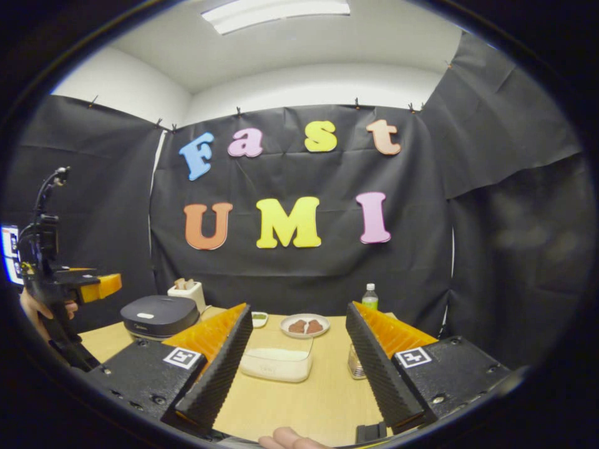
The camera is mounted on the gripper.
- Order the spot at x=229, y=157 and the spot at x=182, y=285 by distance to the camera: which is closest? Reply in plain English.
- The spot at x=229, y=157 and the spot at x=182, y=285 differ in depth, and the closer of them is the spot at x=182, y=285.
- What is the distance between the camera and the spot at x=365, y=191? No need to be exact. Reply in plain English.
- From where the picture was taken, the spot at x=365, y=191 is about 1.07 metres away.
- Give the 3D distance separating the spot at x=182, y=285 and the spot at x=365, y=191. No need to be exact. Reply in plain English.
- Taking depth into account, the spot at x=182, y=285 and the spot at x=365, y=191 are 1.09 metres apart.
- How far back from the lens is the spot at x=276, y=162? No need to be exact. Reply in plain English.
- The photo places the spot at x=276, y=162 at a depth of 1.13 metres.
- Need depth of the spot at x=375, y=272 from the camera. No need to be exact. Reply in plain English.
- The photo places the spot at x=375, y=272 at a depth of 1.01 metres.
- is the spot at x=261, y=282 further away than 1.5 metres from cam
(yes/no)
- No
